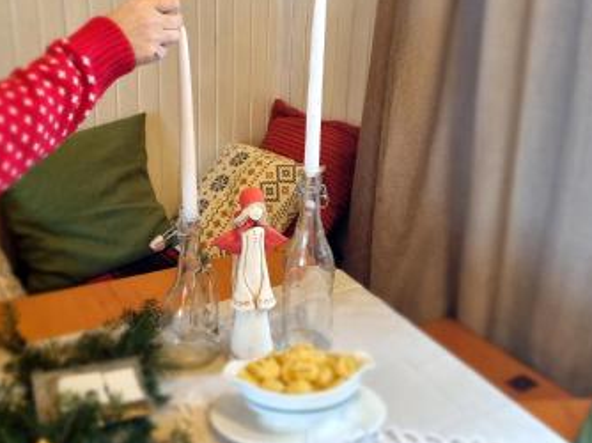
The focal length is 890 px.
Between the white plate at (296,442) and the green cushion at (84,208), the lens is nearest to the white plate.
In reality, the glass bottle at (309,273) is 2.4 inches wide.
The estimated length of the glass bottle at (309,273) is 8.2 inches.
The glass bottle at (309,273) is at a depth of 43.9 inches.
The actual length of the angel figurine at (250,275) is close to 8.0 inches.
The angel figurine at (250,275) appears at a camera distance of 41.1 inches.
